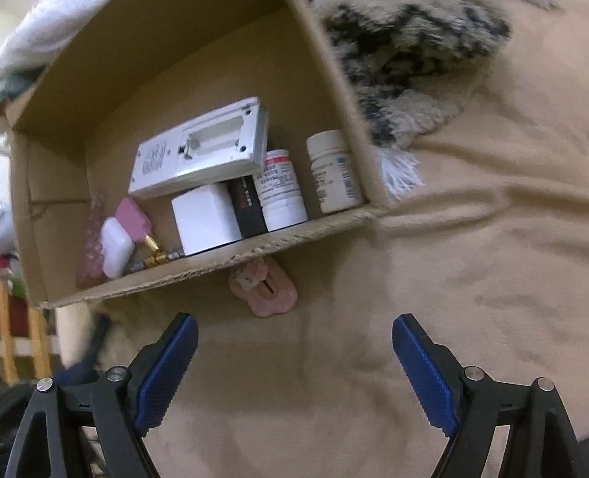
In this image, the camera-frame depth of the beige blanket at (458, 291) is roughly 13.6 centimeters.
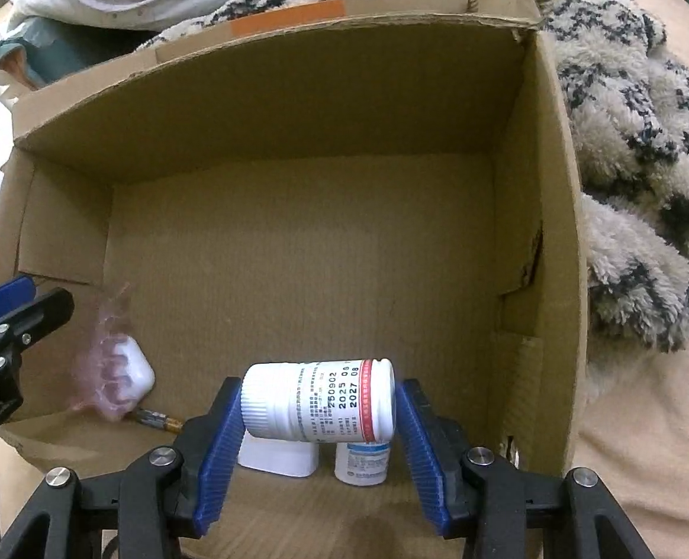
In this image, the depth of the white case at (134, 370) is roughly 19.8 centimeters.
